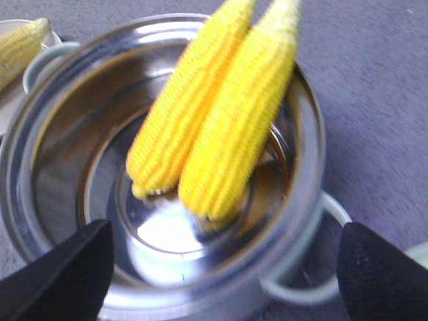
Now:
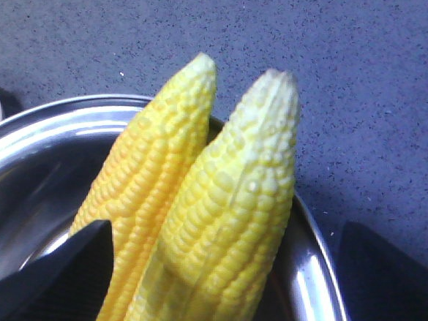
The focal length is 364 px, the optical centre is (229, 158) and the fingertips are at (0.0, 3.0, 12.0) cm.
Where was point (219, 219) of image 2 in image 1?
[263, 56]
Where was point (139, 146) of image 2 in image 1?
[215, 31]
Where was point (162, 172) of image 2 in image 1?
[227, 45]
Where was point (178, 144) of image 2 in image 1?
[235, 31]
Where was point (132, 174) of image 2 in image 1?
[210, 46]
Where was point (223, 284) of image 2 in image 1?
[262, 92]
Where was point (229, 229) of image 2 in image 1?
[268, 60]
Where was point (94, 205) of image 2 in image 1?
[187, 65]
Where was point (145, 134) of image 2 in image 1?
[219, 25]
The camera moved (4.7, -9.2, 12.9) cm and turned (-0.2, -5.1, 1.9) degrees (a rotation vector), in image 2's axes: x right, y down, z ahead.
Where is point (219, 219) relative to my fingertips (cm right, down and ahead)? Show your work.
In image 1: (263, 56)
Lens distortion: small
Corrected for the turn = (263, 56) rotated by (0.2, 5.1, -1.9) degrees = (293, 52)
Shift in y = 52 − 219 = -167 px
Pixels from centre = 52 − 158 = -106 px
Depth = (focal length × move down − pixels from centre × move ahead) ÷ shift = (364 × (-9.2) − (-106) × 12.9) ÷ (-167) = (-3348.8 − (-1367.4)) ÷ (-167) = -1981.4 ÷ (-167) = 11.9 cm
Right of the camera = (x − centre x) × depth ÷ focal length = (219 − 229) × 11.9 ÷ 364 = -0.3 cm
Down from the camera = (y − centre y) × depth ÷ focal length = (219 − 158) × 11.9 ÷ 364 = 2.0 cm
Offset = (right, down, depth) − fingertips = (-0.3, 2.0, 11.9) − (0.0, 3.0, 12.0) = (-0.3, -1.0, -0.1) cm
Would closing now pinch that exact spot? yes
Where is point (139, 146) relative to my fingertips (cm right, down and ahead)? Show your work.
In image 1: (215, 31)
Lens distortion: small
Corrected for the turn = (215, 31) rotated by (0.2, 5.1, -1.9) degrees = (243, 30)
Shift in y = 30 − 146 = -116 px
Pixels from centre = 30 − 158 = -128 px
Depth = (focal length × move down − pixels from centre × move ahead) ÷ shift = (364 × (-9.2) − (-128) × 12.9) ÷ (-116) = (-3348.8 − (-1651.2)) ÷ (-116) = -1697.6 ÷ (-116) = 14.6 cm
Right of the camera = (x − centre x) × depth ÷ focal length = (139 − 229) × 14.6 ÷ 364 = -3.6 cm
Down from the camera = (y − centre y) × depth ÷ focal length = (146 − 158) × 14.6 ÷ 364 = -0.5 cm
Offset = (right, down, depth) − fingertips = (-3.6, -0.5, 14.6) − (0.0, 3.0, 12.0) = (-3.6, -3.5, 2.6) cm
Would closing now pinch that exact spot? no
